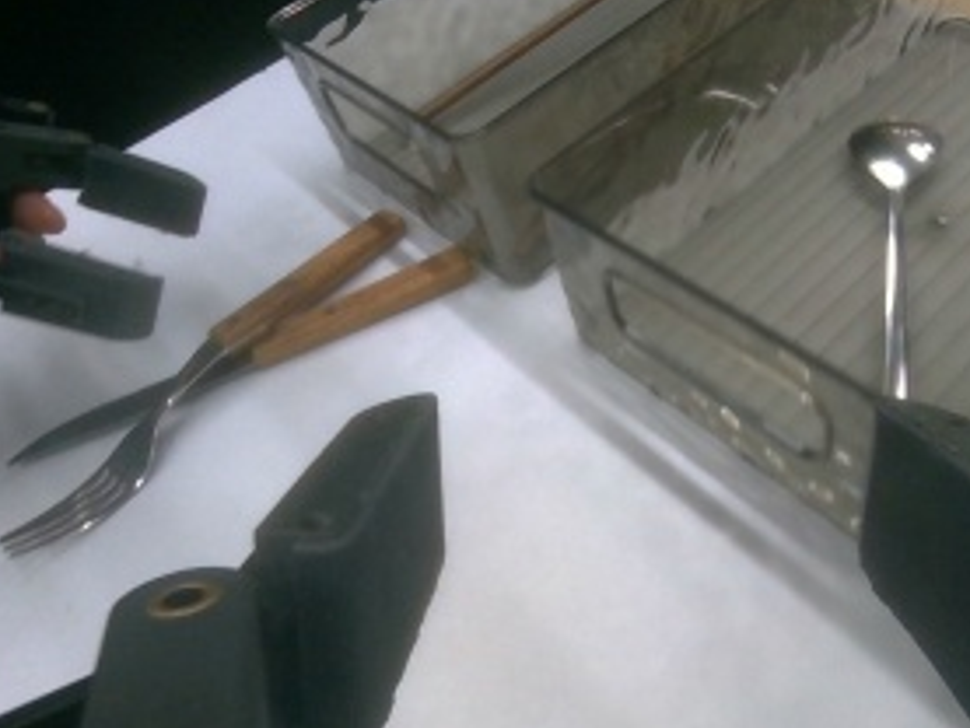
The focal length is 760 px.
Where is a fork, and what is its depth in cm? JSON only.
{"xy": [330, 267], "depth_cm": 33.0}
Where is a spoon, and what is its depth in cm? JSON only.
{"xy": [898, 145], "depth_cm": 32.1}
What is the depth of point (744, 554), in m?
0.237
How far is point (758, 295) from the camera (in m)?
0.293
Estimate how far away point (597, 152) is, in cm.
25.4
